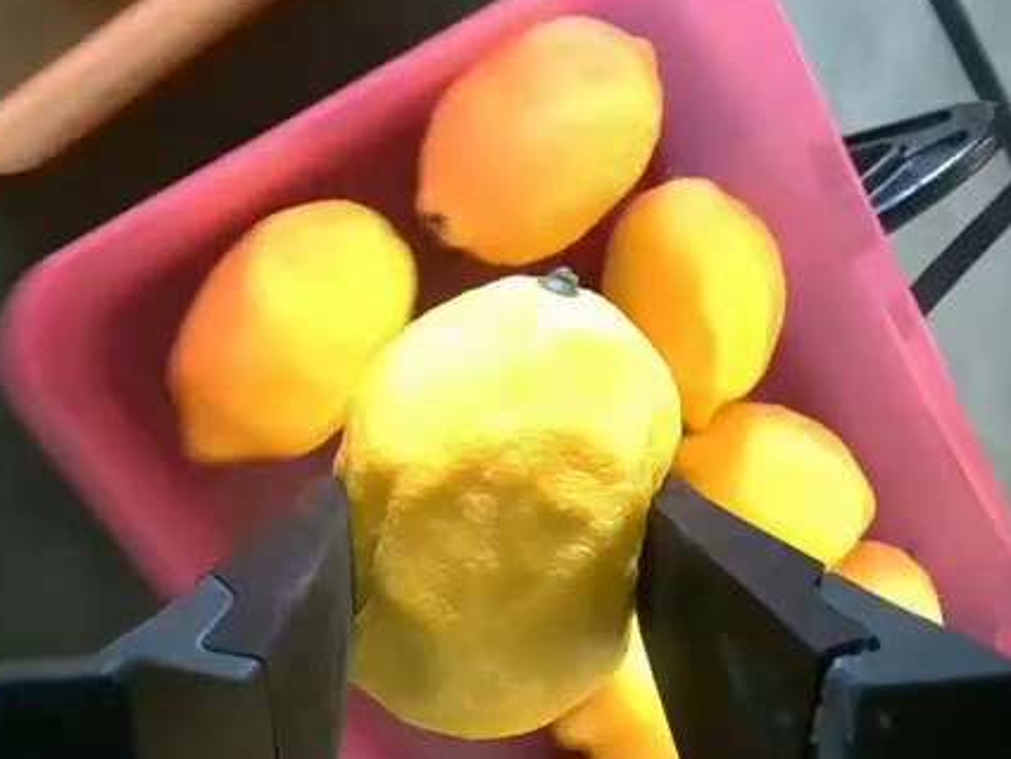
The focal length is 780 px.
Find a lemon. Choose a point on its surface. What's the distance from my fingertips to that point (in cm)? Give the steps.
Where the fingertips would meet: pixel (510, 511), depth: about 10.9 cm
Lemon: pixel (515, 422), depth: about 9.3 cm
Forward = object depth - fingertip depth = 9.3 - 10.9 = -1.6 cm
Right of the fingertips: about -0.1 cm
Down from the fingertips: about -1.3 cm
Total distance = sqrt(forward^2 + right^2 + down^2) = sqrt((-1.6)^2 + (-0.1)^2 + (-1.3)^2) = 2.1 cm
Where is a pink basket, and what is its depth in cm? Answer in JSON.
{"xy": [98, 303], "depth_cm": 18.6}
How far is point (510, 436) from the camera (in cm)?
9.3
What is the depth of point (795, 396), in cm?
26.2
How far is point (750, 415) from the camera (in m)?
0.226
